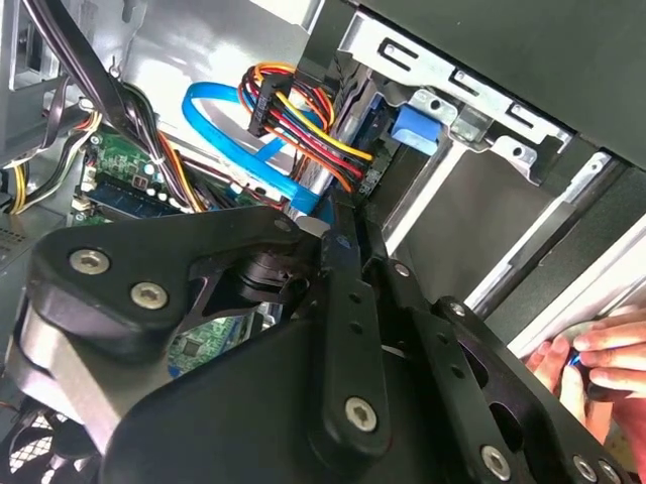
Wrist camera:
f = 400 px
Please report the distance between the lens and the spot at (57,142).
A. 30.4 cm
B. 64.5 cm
A. 30.4 cm

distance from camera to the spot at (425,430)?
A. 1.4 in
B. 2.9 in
B. 2.9 in

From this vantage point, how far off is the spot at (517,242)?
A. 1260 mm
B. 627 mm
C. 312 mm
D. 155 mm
D. 155 mm

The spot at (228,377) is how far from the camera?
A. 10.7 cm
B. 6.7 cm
B. 6.7 cm

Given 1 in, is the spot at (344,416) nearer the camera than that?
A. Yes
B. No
B. No

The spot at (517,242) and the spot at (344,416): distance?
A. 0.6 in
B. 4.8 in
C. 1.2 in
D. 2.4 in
B. 4.8 in

